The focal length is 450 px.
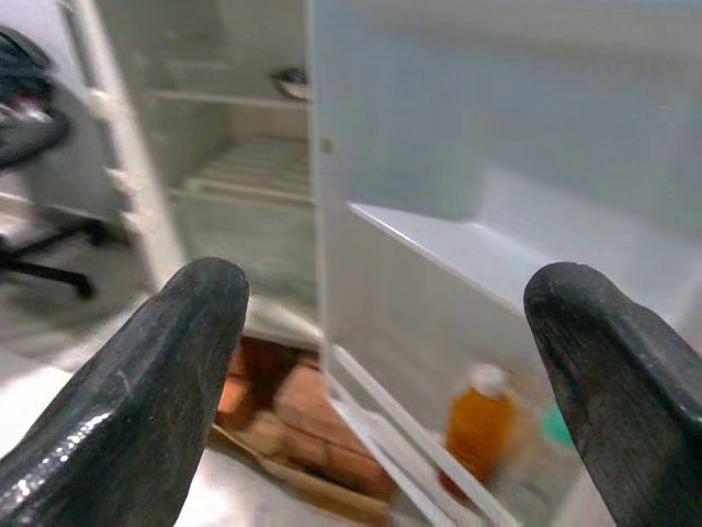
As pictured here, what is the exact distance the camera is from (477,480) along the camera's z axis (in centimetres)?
45.0

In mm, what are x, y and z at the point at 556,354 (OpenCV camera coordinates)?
(42, 20, 88)

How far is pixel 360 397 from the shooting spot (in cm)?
55.0

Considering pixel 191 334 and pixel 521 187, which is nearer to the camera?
pixel 191 334

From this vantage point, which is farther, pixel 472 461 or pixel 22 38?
pixel 22 38

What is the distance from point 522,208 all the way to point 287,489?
28.30 inches

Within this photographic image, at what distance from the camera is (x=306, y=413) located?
0.743 m

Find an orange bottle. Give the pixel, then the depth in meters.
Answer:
(477,424), 0.425 meters

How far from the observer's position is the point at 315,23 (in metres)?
0.365

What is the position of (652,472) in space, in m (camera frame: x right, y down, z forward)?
(0.045, 0.032, 0.065)

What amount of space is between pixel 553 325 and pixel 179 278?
7.4 cm

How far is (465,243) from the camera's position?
1.245ft

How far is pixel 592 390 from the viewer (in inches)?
3.04

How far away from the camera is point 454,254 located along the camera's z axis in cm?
37.2

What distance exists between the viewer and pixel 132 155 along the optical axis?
0.727 m

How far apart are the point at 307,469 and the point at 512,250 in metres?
0.620

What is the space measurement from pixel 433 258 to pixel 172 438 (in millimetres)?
322
